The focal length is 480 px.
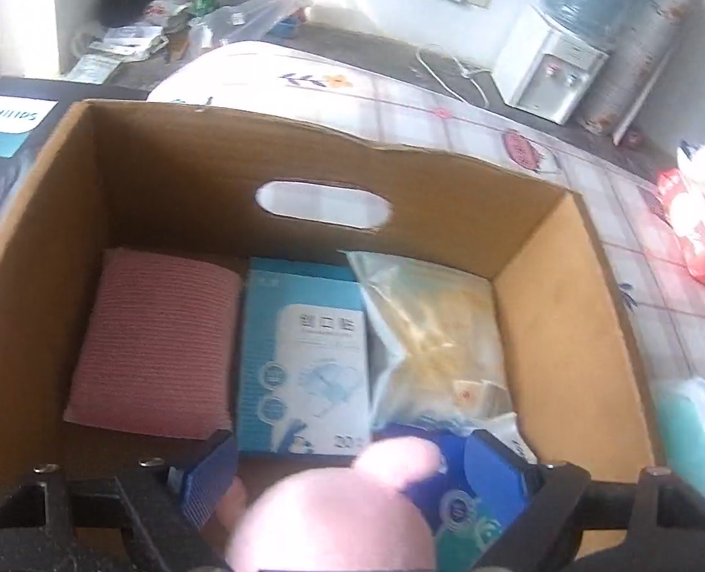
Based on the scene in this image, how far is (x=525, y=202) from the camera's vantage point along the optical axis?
277 mm

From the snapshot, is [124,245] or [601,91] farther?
[601,91]

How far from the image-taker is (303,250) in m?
0.31

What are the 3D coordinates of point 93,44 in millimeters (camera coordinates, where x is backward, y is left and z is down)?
(-1175, 776, -749)

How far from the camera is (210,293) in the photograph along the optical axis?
261mm

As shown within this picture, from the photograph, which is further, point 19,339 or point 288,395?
point 288,395

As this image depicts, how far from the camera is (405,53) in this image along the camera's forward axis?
5.339 feet

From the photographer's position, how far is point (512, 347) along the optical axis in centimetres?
29.8

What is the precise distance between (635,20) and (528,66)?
488 mm

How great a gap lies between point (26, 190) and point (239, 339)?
141 millimetres

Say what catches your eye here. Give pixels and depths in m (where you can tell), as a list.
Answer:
- pink plush toy [334, 506]
- cardboard box [554, 299]: 0.266 m

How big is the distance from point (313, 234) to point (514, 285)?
13.7 centimetres

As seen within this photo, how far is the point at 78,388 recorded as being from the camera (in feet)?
0.69

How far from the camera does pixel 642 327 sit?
1.307 feet

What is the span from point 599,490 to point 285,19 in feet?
5.51

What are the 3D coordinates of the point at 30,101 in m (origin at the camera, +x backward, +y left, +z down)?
(-0.434, 0.367, -0.221)

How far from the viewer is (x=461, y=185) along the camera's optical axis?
270 millimetres

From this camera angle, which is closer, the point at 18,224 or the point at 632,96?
the point at 18,224
